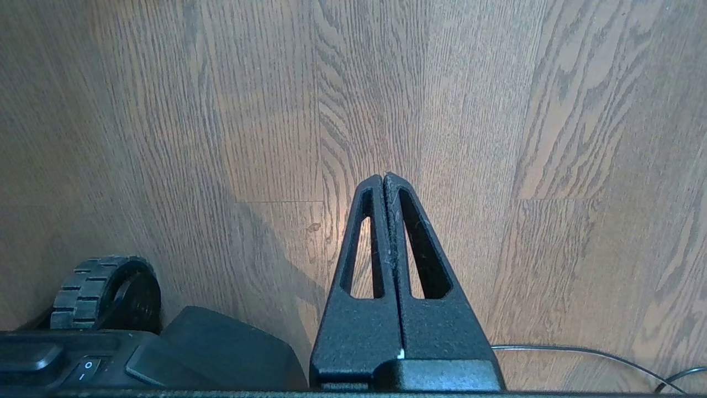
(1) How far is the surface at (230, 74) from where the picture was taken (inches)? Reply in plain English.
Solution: The estimated depth of the surface at (230, 74) from the camera is 16.2 inches.
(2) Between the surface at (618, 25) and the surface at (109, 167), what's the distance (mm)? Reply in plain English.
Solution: A straight line from the surface at (618, 25) to the surface at (109, 167) would be 629 millimeters long.
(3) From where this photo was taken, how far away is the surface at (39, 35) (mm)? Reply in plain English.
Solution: In this image, the depth of the surface at (39, 35) is roughly 395 millimeters.
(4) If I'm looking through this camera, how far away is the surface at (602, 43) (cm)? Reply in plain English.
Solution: The surface at (602, 43) is at a depth of 39.0 centimeters.
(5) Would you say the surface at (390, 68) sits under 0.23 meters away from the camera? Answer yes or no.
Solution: no
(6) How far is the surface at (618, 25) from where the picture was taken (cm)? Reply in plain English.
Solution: Seen from the camera, the surface at (618, 25) lies at a depth of 38.4 centimeters.
